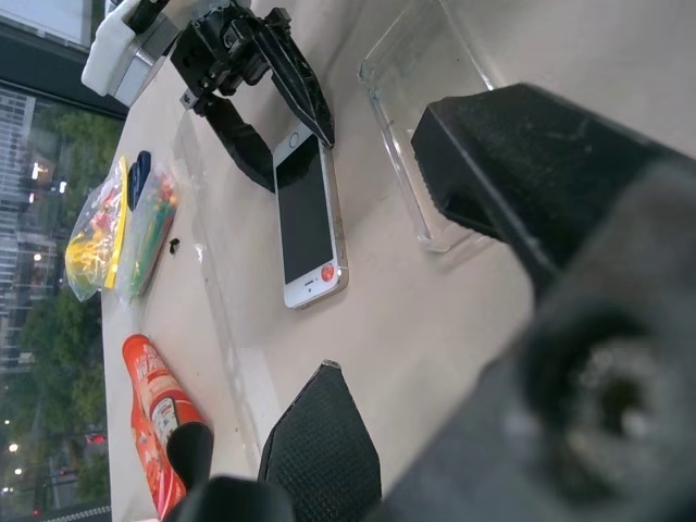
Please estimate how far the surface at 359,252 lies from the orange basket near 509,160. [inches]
not in the image
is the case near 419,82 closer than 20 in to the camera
yes
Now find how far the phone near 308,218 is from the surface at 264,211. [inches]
~2.5 in
